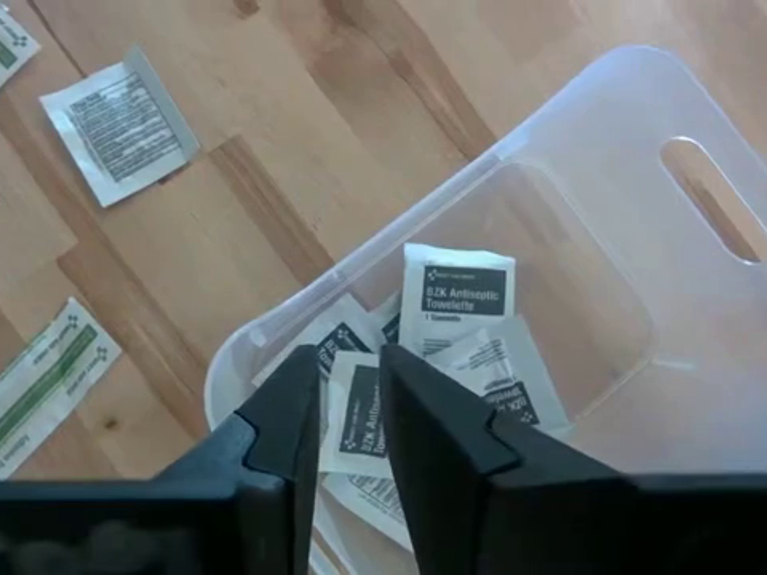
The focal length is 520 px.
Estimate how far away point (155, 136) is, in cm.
23.5
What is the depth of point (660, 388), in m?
0.246
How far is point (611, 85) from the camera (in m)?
0.181
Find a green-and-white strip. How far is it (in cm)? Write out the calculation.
Location: (37, 390)
Opposite edges: (0, 376), (53, 428)
Size in pixels = √((53 − 0)² + (428 − 376)²) = 74 px
Actual size ≈ 3.2 cm
Depth = focal length × actual size / size in pixels = 520 × 3.2 / 74 = 22.5 cm
